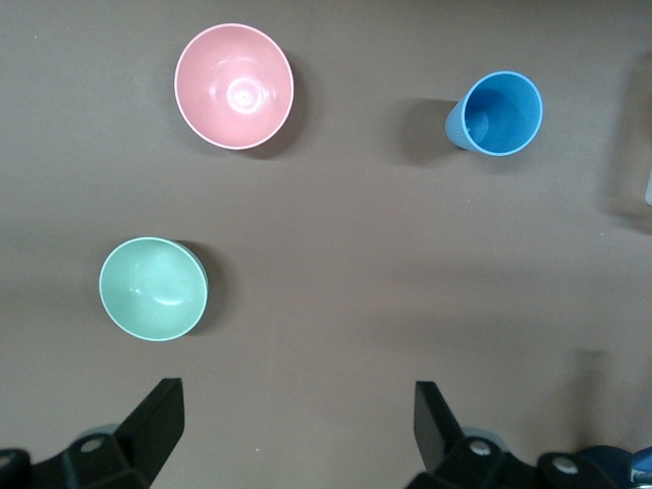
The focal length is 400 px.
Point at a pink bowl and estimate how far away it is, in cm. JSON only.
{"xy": [234, 84], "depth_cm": 48.0}
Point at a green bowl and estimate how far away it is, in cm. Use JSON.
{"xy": [153, 279], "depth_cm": 53.6}
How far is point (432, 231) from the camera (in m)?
0.52
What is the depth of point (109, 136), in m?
0.51
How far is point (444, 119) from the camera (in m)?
0.50
